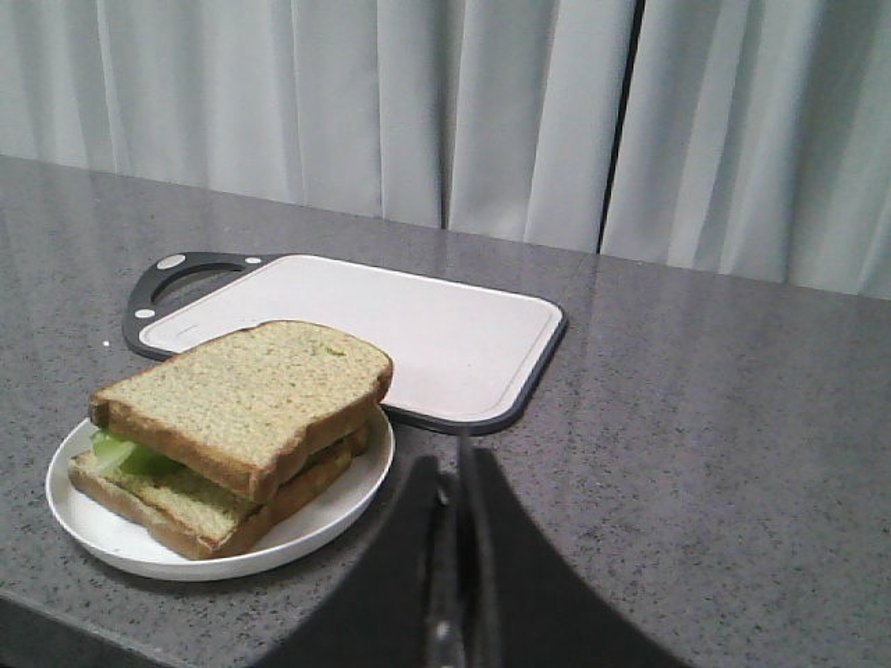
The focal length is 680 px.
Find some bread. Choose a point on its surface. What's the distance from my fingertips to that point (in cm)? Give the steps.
Where the fingertips would meet: at (458, 506), depth: about 11.7 cm
Bread: at (242, 404), depth: about 35.3 cm
Forward = object depth - fingertip depth = 35.3 - 11.7 = 23.6 cm
Right of the fingertips: about -10.5 cm
Down from the fingertips: about 1.2 cm
Distance = sqrt(forward^2 + right^2 + down^2) = sqrt(23.6^2 + (-10.5)^2 + 1.2^2) = 25.9 cm
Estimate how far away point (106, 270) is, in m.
0.675
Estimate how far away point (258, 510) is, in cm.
34.2
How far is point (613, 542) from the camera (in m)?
0.366
